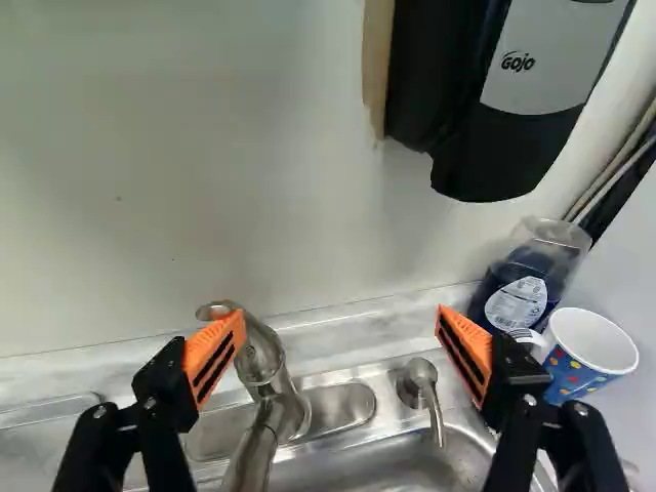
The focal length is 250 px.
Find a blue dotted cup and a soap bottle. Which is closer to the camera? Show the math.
Blue dotted cup: at (574, 381), depth ≈ 27.6 cm
Soap bottle: at (515, 290), depth ≈ 31.7 cm
Comparison: 27.6 < 31.7
Closer to the camera: blue dotted cup
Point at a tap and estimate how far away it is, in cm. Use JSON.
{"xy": [269, 360], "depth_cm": 23.2}
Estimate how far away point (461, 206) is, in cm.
30.3
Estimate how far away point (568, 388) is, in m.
0.289
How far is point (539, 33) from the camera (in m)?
0.118
